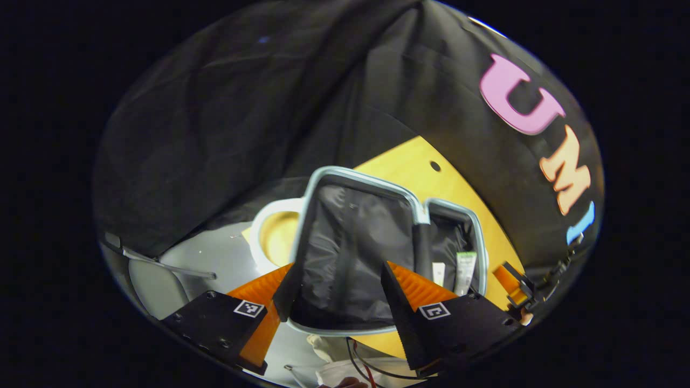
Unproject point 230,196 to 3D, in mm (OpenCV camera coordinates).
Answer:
(-499, -4, 628)

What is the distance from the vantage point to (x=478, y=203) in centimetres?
57.1

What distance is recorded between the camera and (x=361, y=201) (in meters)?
0.326

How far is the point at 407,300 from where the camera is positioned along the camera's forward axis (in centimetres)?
8.1

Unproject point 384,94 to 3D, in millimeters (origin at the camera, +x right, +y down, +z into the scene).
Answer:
(168, -518, 622)

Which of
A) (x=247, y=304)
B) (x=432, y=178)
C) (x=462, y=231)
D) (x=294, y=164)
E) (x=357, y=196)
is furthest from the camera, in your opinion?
(x=294, y=164)

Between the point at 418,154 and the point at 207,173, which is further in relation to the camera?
the point at 418,154

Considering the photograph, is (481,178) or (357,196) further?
(481,178)

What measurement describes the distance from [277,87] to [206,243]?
3.073 ft

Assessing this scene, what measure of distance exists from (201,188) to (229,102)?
0.362 metres

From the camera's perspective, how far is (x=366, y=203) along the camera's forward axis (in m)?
0.327

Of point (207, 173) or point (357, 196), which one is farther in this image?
point (207, 173)

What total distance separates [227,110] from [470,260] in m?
0.792

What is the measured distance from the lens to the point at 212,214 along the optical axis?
62.1cm

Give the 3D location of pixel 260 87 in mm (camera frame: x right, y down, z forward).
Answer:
(-243, -358, 349)

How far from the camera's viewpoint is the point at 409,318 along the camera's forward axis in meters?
0.067

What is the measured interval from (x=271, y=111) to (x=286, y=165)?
34.5 centimetres

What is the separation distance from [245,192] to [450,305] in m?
0.819

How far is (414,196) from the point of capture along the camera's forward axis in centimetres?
34.2

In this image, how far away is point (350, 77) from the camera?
1.823 feet

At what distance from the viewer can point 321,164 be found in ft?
3.082

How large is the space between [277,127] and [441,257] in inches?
27.06

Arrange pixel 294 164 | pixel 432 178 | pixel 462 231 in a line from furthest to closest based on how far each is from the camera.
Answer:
pixel 294 164 → pixel 432 178 → pixel 462 231
